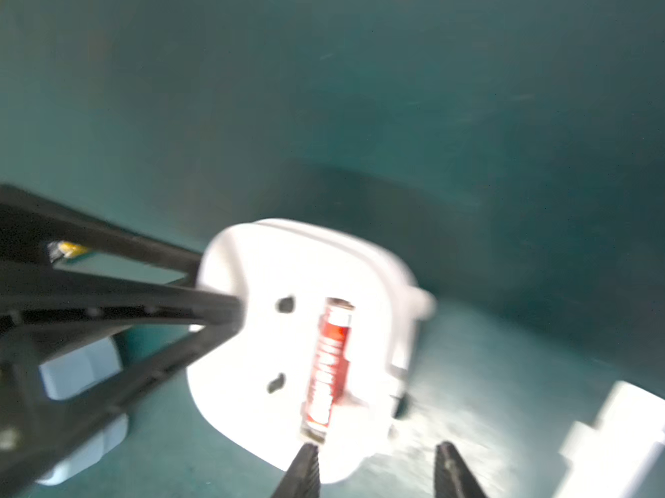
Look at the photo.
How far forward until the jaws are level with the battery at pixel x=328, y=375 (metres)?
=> 0.033 m.
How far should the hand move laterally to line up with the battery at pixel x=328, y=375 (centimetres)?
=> Left by 1.5 cm.
